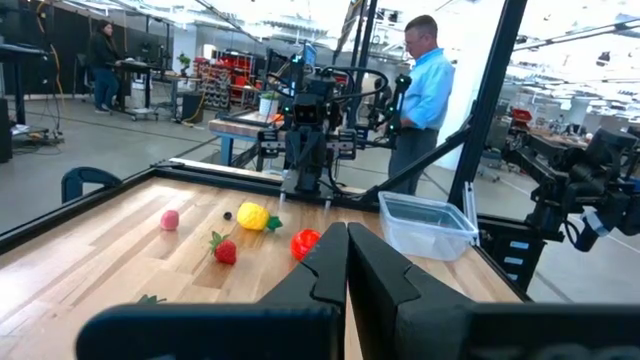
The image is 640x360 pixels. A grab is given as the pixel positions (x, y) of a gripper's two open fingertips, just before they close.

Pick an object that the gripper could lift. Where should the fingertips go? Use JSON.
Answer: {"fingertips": [[209, 236], [236, 261]]}

